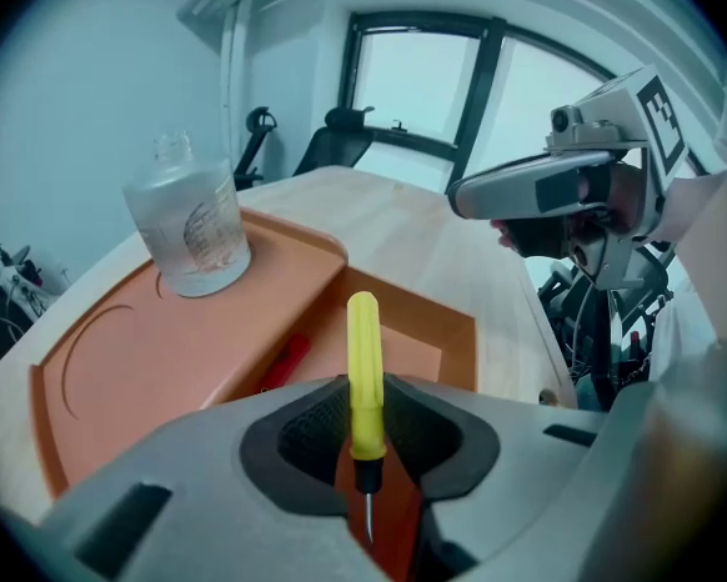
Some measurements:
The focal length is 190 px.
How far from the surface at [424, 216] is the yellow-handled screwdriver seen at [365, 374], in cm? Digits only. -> 42.8
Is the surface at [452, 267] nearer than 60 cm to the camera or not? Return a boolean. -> true
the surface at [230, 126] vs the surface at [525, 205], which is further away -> surface at [230, 126]
